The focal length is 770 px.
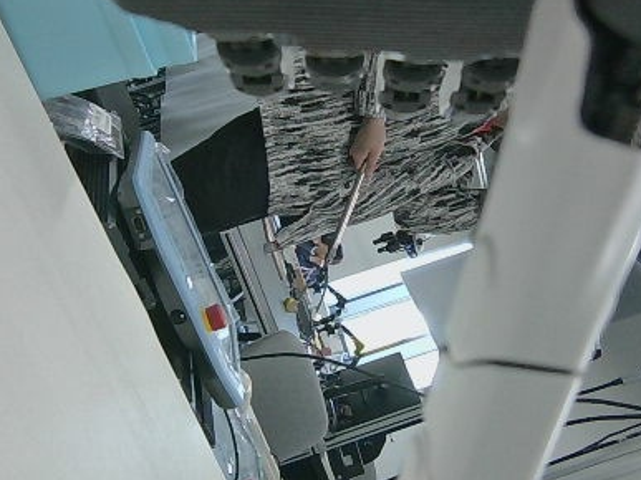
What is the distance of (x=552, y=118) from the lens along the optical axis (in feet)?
0.25

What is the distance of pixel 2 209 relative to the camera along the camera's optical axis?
437mm

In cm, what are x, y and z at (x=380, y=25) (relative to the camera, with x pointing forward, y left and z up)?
(9.0, -0.7, 2.5)

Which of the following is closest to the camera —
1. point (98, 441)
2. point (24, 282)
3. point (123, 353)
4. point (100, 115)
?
point (24, 282)

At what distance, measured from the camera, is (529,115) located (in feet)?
0.26

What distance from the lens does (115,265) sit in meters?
0.63

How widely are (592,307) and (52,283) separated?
44.1 cm

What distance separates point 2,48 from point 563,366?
52.5 cm

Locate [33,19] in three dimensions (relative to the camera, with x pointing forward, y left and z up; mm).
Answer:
(551, 205, 158)

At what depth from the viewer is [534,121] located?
3.06 inches

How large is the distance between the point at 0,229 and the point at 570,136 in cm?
40.7

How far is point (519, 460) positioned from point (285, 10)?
0.06m

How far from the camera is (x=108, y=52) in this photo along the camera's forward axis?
56.8 cm

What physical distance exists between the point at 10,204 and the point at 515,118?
425mm

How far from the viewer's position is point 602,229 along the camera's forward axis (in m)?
0.08

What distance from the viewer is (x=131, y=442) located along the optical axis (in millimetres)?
524

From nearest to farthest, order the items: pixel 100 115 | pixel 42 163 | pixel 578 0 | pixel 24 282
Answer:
pixel 578 0
pixel 24 282
pixel 42 163
pixel 100 115

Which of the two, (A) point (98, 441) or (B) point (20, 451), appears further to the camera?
(A) point (98, 441)

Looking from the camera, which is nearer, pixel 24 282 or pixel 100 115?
pixel 24 282

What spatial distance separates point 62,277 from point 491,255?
454 mm

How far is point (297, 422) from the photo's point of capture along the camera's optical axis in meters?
1.85

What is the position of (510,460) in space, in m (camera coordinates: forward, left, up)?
(0.093, -0.023, -0.027)

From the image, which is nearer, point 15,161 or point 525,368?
point 525,368
